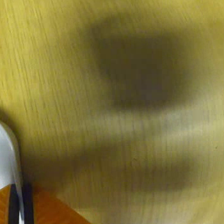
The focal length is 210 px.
Tell me the distance from the viewpoint to the point at x=55, y=90.
About 12.9 centimetres
How far from the camera would you say the point at x=22, y=146 is?
About 13.7 centimetres
Depth reading at the point at x=111, y=12?
About 11.9 centimetres
Estimate the real-world distance between the point at x=22, y=146 and the point at x=86, y=89.
About 6.6 centimetres
Find the distance between the point at x=34, y=185 and the camera.
About 13.7 centimetres
